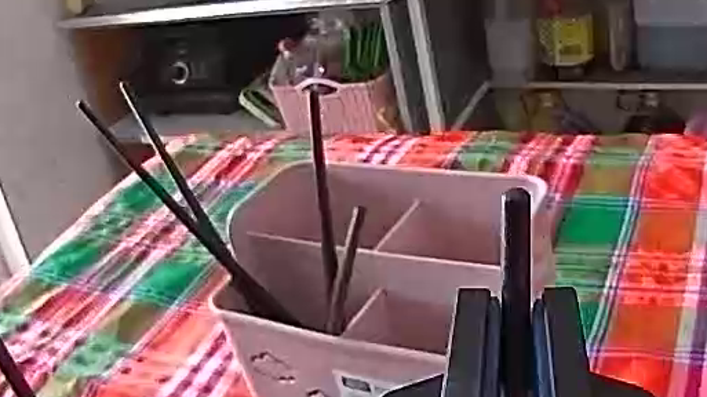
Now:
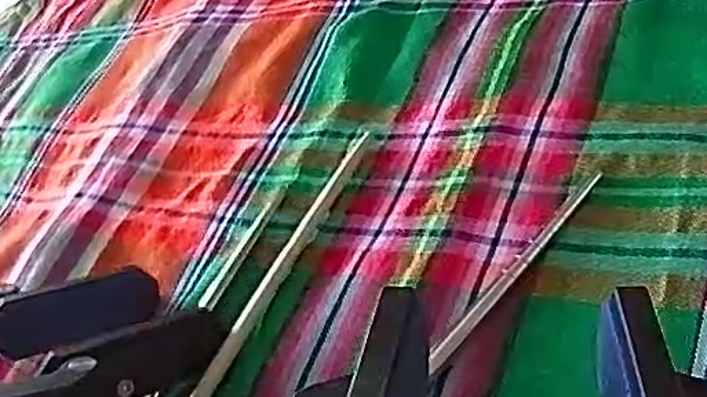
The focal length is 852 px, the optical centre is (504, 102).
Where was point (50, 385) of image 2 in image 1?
out of view
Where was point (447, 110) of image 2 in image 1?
out of view
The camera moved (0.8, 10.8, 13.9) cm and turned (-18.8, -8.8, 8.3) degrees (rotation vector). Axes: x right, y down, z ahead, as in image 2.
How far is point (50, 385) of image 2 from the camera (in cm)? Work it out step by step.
In image 1: out of view, so can't triangulate
Depth by eye ≈ 16.3 cm
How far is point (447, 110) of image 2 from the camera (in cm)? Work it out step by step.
In image 1: out of view, so can't triangulate
Depth by eye ≈ 26.0 cm
